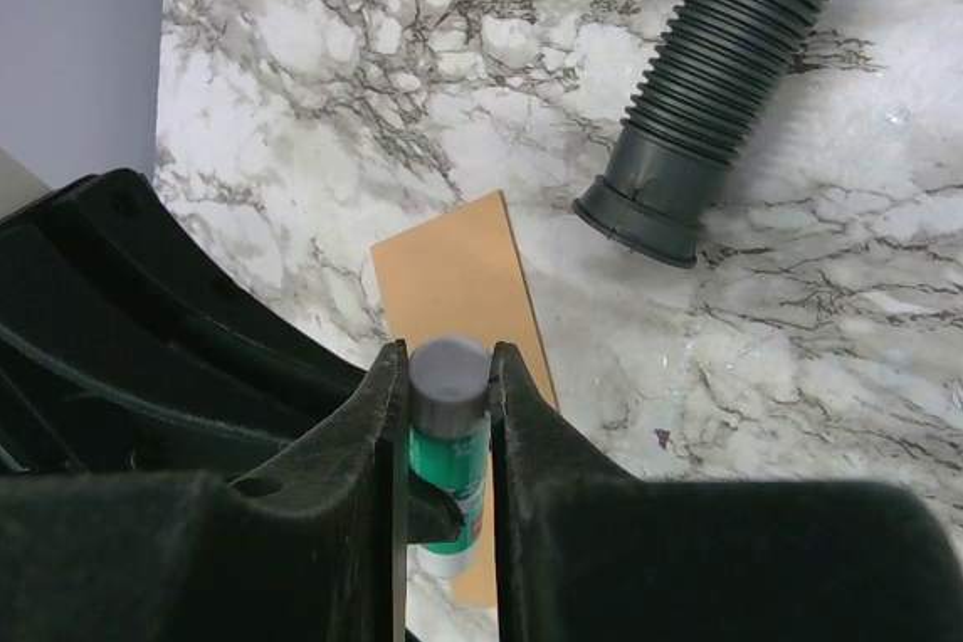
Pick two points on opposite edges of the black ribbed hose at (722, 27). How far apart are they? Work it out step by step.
Actual size ≈ 4.2 cm
Edge pixels: (683, 5), (790, 65)
Size in the image = √((790 - 683)² + (65 - 5)²) = 123 px
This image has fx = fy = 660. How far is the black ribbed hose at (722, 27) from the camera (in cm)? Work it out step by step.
Distance = focal length · actual size / size in the image = 660 · 4.2 / 123 = 22.5 cm
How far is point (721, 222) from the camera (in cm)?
27.0
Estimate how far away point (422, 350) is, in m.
0.144
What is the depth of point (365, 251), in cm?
41.6
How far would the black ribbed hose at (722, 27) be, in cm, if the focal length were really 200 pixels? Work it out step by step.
Distance = focal length · actual size / size in the image = 200 · 4.2 / 123 = 6.8 cm
